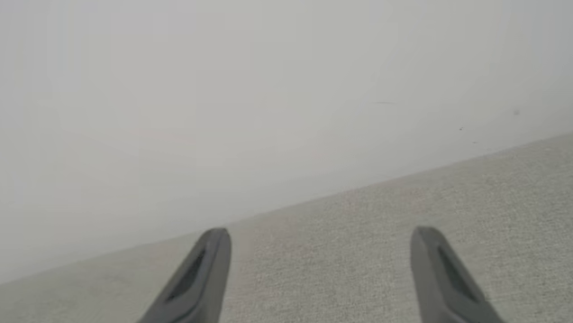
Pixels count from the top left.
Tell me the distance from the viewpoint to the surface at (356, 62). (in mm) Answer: About 540 millimeters
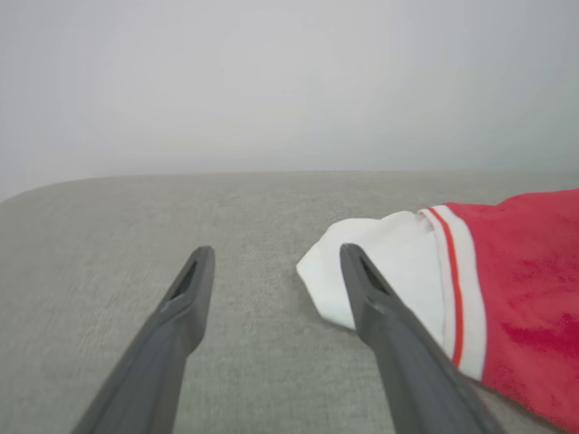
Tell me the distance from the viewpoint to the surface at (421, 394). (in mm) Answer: About 61 millimeters
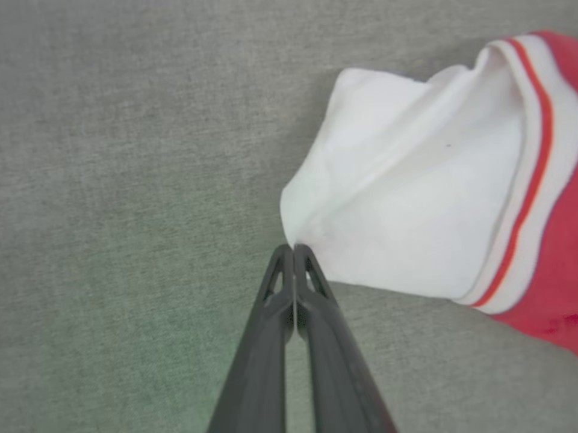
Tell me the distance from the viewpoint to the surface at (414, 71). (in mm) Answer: About 145 millimeters
